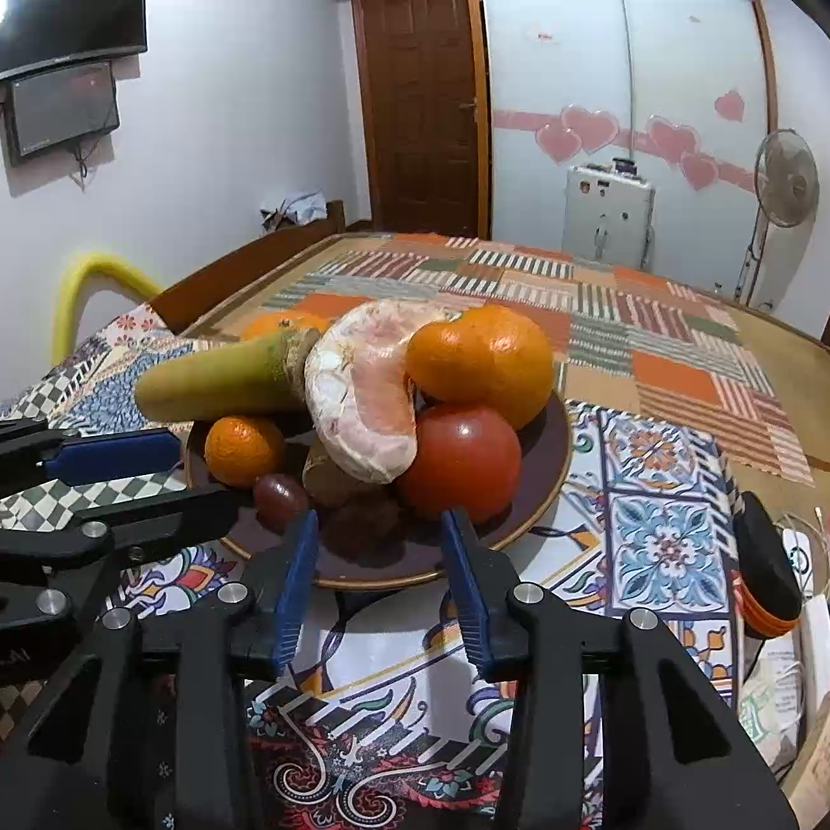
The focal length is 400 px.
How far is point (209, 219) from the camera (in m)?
1.44
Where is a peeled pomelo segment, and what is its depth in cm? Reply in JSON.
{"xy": [357, 384], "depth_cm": 14.0}
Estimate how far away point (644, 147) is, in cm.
115.5
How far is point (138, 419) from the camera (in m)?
0.25
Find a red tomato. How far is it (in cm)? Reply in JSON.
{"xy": [467, 462], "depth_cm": 13.2}
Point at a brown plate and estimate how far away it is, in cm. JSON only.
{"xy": [407, 560], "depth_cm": 13.6}
